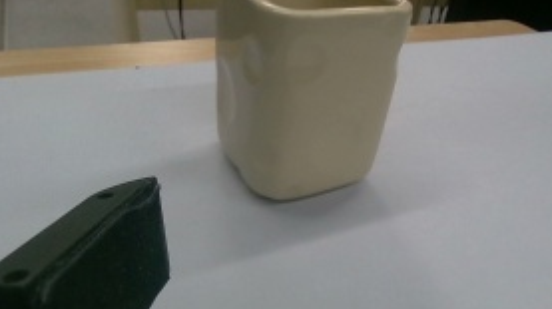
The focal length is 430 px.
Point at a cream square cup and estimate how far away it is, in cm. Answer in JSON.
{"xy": [311, 30], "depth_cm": 18.0}
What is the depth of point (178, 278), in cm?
19.6
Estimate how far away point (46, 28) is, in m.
1.981
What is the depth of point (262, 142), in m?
0.216
